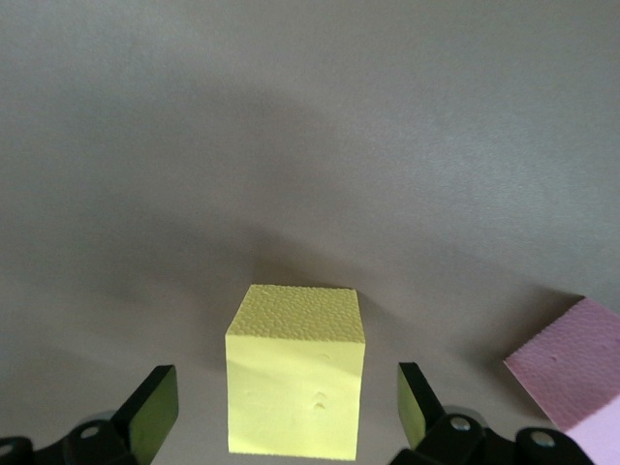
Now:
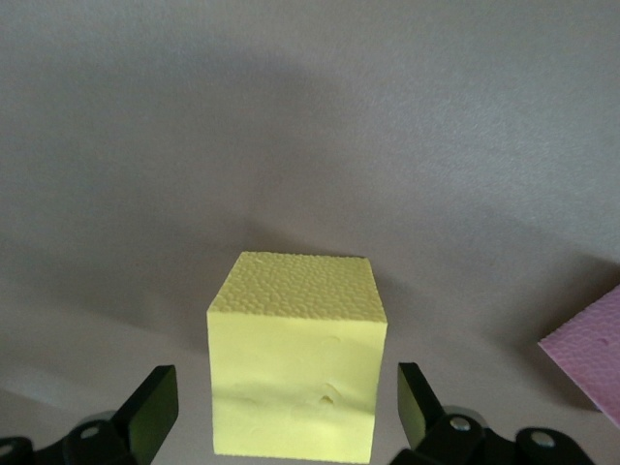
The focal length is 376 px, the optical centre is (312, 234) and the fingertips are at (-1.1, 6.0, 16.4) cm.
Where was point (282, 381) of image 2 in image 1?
[284, 391]
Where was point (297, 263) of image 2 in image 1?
[297, 295]
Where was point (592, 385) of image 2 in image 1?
[541, 395]
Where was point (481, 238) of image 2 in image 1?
[450, 272]
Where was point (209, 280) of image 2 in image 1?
[224, 307]
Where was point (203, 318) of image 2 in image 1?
[221, 339]
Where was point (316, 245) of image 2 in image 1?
[312, 277]
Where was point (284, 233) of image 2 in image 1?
[284, 264]
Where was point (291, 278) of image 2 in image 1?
[291, 307]
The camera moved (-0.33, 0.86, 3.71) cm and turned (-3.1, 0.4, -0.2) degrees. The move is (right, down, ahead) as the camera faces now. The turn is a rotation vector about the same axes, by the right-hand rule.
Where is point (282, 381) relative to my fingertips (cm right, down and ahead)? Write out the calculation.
In image 1: (284, 391)
Lens distortion: small
With the camera's turn undone = (284, 391) rotated by (3.1, -0.4, 0.2) degrees = (281, 368)
Parallax in y = 368 − 381 = -13 px
Pixels from centre = 368 − 234 = 134 px
Depth = (focal length × move down − pixels from centre × move ahead) / parallax = (376 × 0.86 − 134 × 3.71) / (-13) = (323.36 − 497.14) / (-13) = -173.78 / (-13) = 13.4 cm
Right of the camera = (x − centre x) × depth / focal length = (282 − 312) × 13.4 / 376 = -1.1 cm
Down from the camera = (y − centre y) × depth / focal length = (381 − 234) × 13.4 / 376 = 5.2 cm
From the fingertips = (right, down, depth) − fingertips = (-1.1, 5.2, 13.4) − (-1.1, 6.0, 16.4) = (0.0, -0.8, -3.0) cm
Would the fingertips close on that exact spot? maybe
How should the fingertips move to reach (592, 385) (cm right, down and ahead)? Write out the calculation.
In image 1: (541, 395)
Lens distortion: small
With the camera's turn undone = (541, 395) rotated by (3.1, -0.4, 0.2) degrees = (532, 372)
Parallax in x = 532 − 592 = -60 px
Pixels from centre = 532 − 312 = 220 px
Depth = (focal length × move right − pixels from centre × move ahead) / parallax = (376 × (-0.33) − 220 × 3.71) / (-60) = (-124.08 − 816.2) / (-60) = -940.28 / (-60) = 15.7 cm
Right of the camera = (x − centre x) × depth / focal length = (592 − 312) × 15.7 / 376 = 11.7 cm
Down from the camera = (y − centre y) × depth / focal length = (385 − 234) × 15.7 / 376 = 6.3 cm
From the fingertips = (right, down, depth) − fingertips = (11.7, 6.3, 15.7) − (-1.1, 6.0, 16.4) = (12.8, 0.3, -0.7) cm
Would the fingertips close on that exact spot? no
